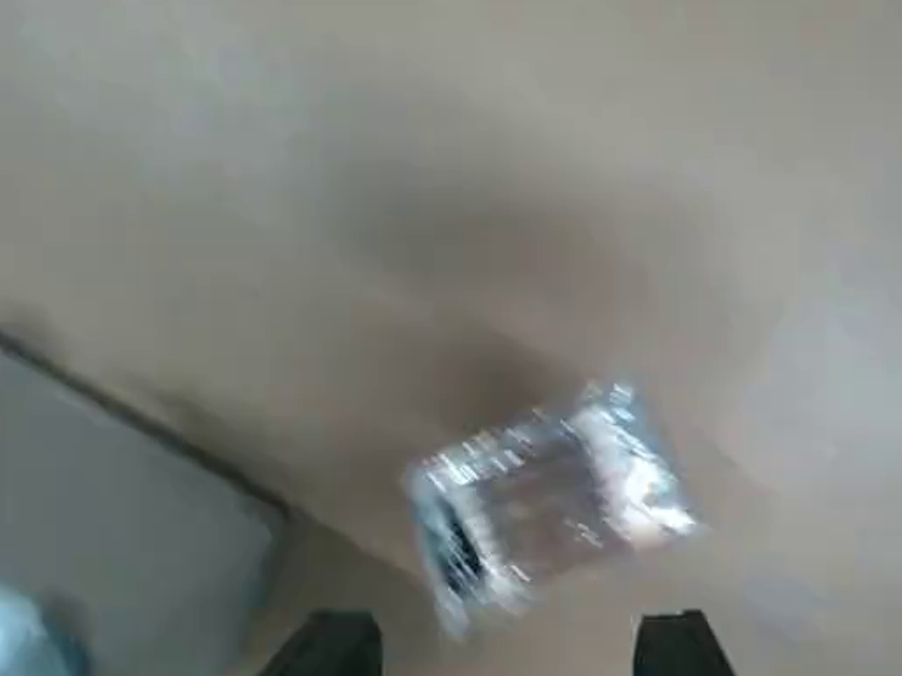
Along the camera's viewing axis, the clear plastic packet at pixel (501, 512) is 29 cm out.
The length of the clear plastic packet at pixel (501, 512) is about 11 cm.
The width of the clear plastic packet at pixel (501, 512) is 7 cm.
